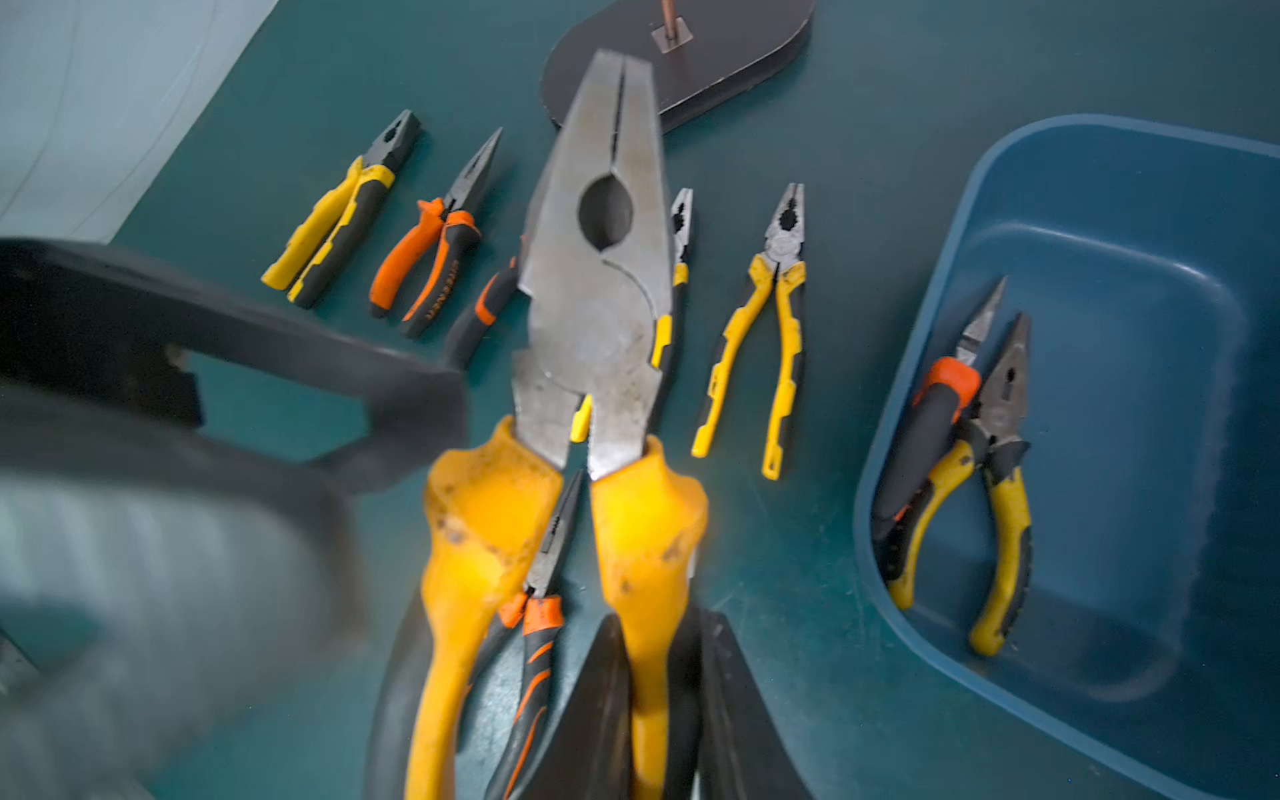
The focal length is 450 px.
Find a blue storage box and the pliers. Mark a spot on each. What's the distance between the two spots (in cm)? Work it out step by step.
Blue storage box: at (1122, 218), depth ~ 24.9 cm
Pliers: at (344, 212), depth ~ 38.5 cm
Gap across the image ~ 53.0 cm
Depth gap = 38.5 - 24.9 = 13.6 cm
Distance = sqrt(gap across the image**2 + depth gap**2) = sqrt(53.0**2 + 13.6**2) = 54.7 cm
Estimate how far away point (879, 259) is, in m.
0.29
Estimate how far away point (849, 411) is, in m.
0.26
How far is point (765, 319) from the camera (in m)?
0.29
